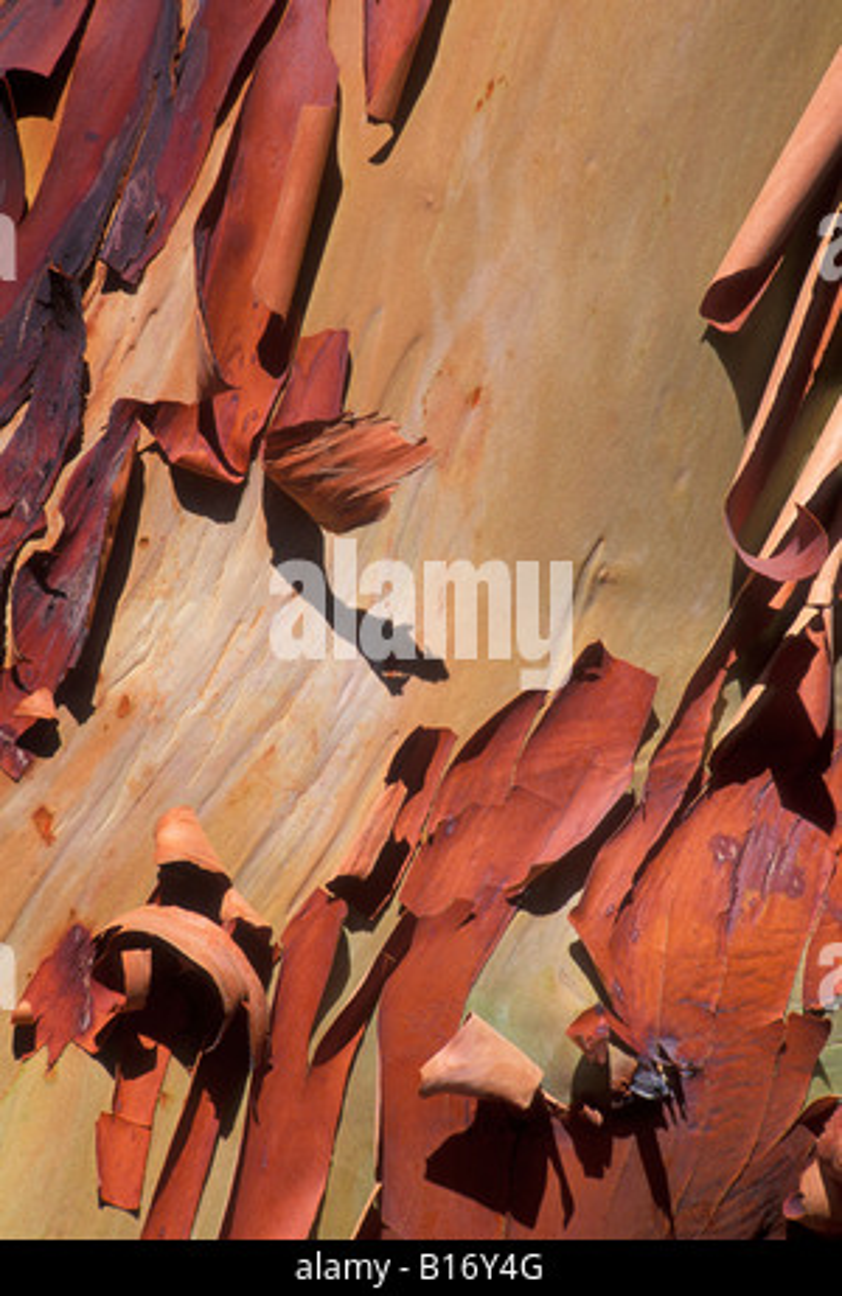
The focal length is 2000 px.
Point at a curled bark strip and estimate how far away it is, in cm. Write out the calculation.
Pixel: (284, 1092)
Edge pixels: (268, 1238), (318, 890)
Apparent size = √((318 − 268)² + (1238 − 890)²) = 352 px
Real size ≈ 8.5 cm
Depth = focal length × real size / apparent size = 2000 × 8.5 / 352 = 48.3 cm
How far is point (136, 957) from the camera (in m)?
0.490
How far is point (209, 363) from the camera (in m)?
0.504
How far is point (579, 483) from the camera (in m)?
0.492
